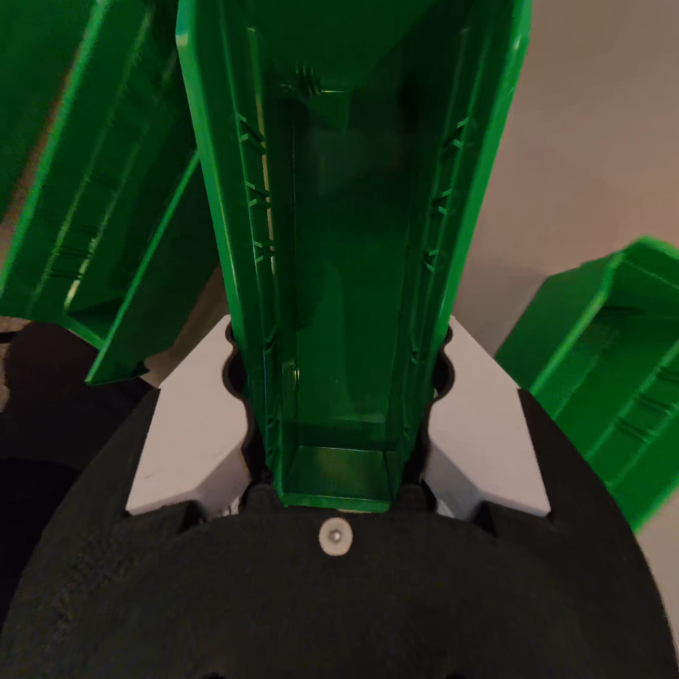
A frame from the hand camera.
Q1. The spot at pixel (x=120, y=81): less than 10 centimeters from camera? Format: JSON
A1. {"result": false}

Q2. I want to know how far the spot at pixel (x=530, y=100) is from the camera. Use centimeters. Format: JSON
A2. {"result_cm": 24.2}

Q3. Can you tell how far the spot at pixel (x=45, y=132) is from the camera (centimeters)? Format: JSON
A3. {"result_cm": 31.2}

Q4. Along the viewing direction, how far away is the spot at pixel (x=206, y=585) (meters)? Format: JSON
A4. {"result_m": 0.043}

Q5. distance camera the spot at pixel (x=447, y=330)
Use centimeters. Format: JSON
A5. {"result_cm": 11.3}

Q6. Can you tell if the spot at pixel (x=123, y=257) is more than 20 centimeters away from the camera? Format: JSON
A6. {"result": true}

